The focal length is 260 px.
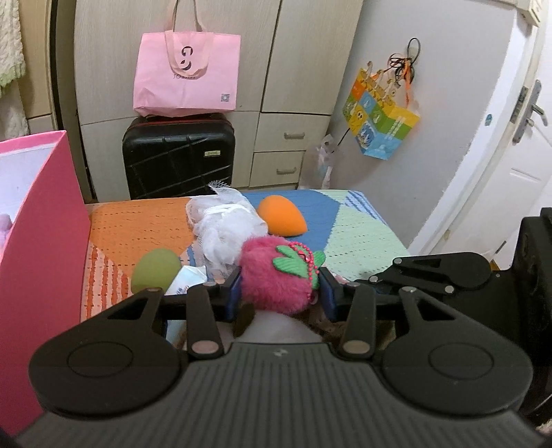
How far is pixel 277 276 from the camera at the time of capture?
136 mm

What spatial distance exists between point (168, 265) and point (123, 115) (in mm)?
825

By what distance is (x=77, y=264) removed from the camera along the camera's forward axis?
16.8 centimetres

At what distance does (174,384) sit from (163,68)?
2.635 ft

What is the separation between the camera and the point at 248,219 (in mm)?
219

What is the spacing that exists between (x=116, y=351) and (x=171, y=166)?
74.7cm

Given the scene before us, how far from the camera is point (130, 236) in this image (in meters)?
0.23

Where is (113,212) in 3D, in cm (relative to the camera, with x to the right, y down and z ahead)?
(-18.5, 0.0, 24.6)

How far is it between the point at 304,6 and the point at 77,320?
3.416 feet

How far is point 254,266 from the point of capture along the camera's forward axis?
0.14 meters

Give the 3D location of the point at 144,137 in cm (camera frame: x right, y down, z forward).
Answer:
(-39.1, -21.8, 65.0)

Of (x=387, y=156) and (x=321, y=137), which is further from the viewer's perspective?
(x=321, y=137)

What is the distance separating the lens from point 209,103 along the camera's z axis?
2.309 ft

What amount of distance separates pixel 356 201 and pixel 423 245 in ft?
1.89

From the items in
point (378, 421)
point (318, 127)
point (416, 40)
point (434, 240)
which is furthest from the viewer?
point (318, 127)

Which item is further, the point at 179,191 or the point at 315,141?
the point at 315,141

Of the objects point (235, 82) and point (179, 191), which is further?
point (179, 191)

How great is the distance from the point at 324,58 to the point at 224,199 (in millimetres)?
928

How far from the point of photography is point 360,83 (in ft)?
2.53

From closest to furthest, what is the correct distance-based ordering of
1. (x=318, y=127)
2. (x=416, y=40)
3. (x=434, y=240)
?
(x=416, y=40)
(x=434, y=240)
(x=318, y=127)

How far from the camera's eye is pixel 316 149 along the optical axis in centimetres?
112.9

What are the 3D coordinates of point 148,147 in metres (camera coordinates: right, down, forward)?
(-0.378, -0.189, 0.658)

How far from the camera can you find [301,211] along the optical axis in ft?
1.03
